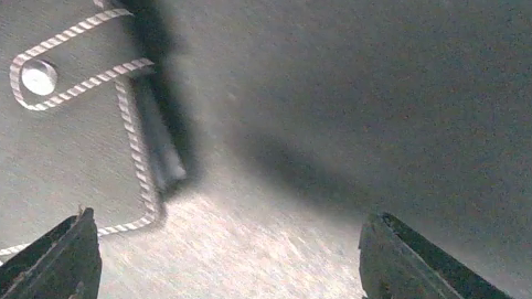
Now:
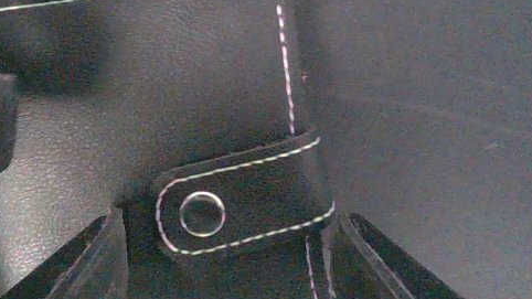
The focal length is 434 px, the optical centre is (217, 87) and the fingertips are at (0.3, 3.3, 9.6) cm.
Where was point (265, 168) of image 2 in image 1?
[78, 39]
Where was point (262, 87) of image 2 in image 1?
out of view
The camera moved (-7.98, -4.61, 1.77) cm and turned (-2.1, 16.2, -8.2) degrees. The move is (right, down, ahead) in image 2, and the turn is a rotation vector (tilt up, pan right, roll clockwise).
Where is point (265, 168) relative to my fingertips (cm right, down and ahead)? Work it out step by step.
In image 1: (78, 39)
Lens distortion: small
With the camera's turn undone = (78, 39) rotated by (2.1, -16.2, 8.2) degrees = (-65, -17)
Disparity in x = -65 − 265 = -330 px
Pixels from centre = -65 − 217 = -282 px
Depth = (focal length × move right − pixels from centre × move ahead) / disparity = (434 × (-7.98) − (-282) × 1.77) / (-330) = (-3463.32 − (-499.14)) / (-330) = -2964.18 / (-330) = 9.0 cm
Right of the camera = (x − centre x) × depth / focal length = (265 − 217) × 9.0 / 434 = 1.0 cm
Down from the camera = (y − centre y) × depth / focal length = (168 − 87) × 9.0 / 434 = 1.7 cm
Offset = (right, down, depth) − fingertips = (1.0, 1.7, 9.0) − (0.3, 3.3, 9.6) = (0.7, -1.6, -0.6) cm
Between the fingers? maybe
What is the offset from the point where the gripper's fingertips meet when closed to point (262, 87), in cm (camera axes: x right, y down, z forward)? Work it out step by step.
In image 1: out of view, so can't triangulate
Depth ≈ 9.4 cm
Right of the camera = (x − centre x) × depth / focal length = (262 − 217) × 9.4 / 434 = 1.0 cm
Down from the camera = (y − centre y) × depth / focal length = (87 − 87) × 9.4 / 434 = 0.0 cm
Offset = (right, down, depth) − fingertips = (1.0, 0.0, 9.4) − (0.3, 3.3, 9.6) = (0.7, -3.3, -0.2) cm
Between the fingers? no
